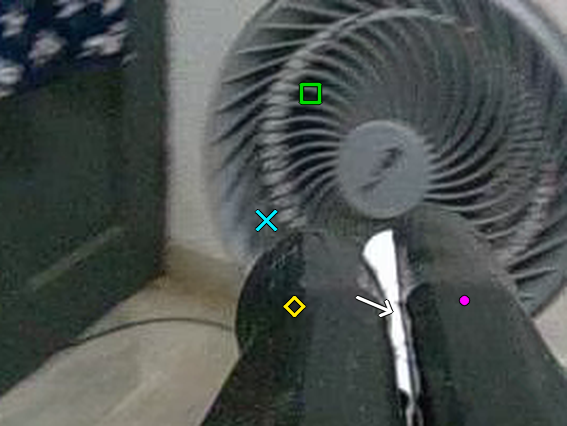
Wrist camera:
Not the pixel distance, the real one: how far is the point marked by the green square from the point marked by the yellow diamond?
48.9 cm
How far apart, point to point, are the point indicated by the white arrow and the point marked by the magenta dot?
0.7 cm
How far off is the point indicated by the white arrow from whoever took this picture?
7.9 cm
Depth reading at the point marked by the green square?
55.6 cm
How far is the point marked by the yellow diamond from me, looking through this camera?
7.5 cm
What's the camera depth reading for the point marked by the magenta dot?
7.6 cm
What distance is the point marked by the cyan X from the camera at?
58.6 cm
